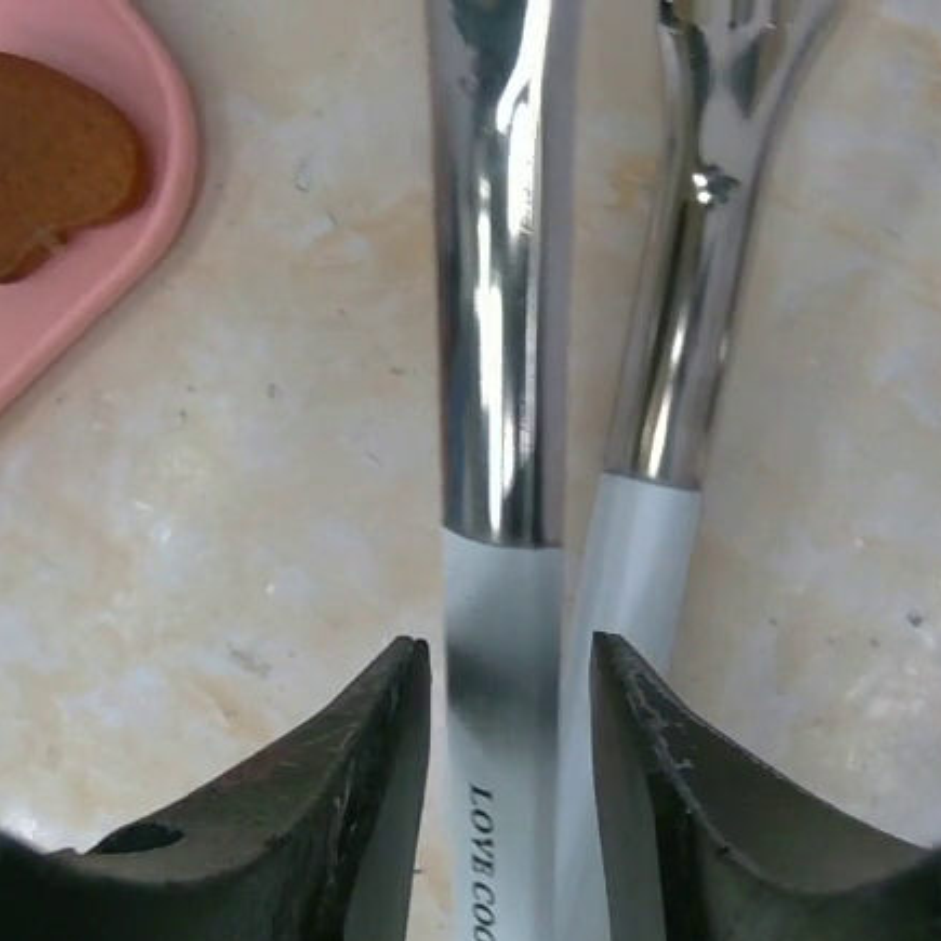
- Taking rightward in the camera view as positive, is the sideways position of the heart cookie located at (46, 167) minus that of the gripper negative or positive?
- Negative
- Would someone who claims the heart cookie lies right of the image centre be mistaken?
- Yes
